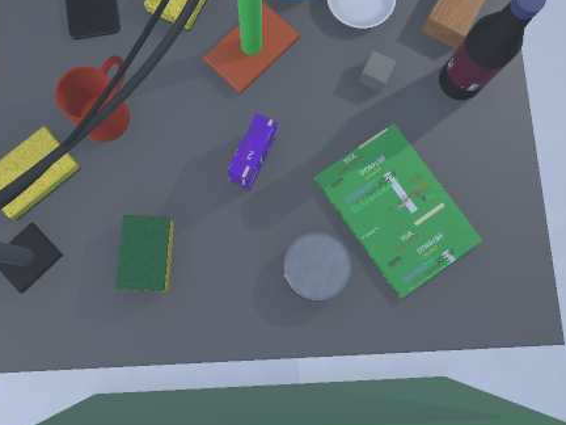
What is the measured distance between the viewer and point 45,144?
796mm

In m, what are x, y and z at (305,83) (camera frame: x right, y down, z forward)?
(0.032, -0.180, 0.848)

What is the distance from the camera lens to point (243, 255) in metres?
0.81

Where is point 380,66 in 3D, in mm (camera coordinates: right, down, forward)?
(130, -196, 817)

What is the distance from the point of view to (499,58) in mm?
711

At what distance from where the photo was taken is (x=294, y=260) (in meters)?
0.78

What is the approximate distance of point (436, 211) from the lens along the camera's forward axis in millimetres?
814

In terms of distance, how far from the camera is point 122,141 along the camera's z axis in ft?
2.71

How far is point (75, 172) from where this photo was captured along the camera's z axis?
2.669 ft

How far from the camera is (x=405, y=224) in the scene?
810 millimetres

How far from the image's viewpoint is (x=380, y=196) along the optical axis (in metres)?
0.81

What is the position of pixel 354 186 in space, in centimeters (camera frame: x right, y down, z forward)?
(9.4, -3.4, 81.5)
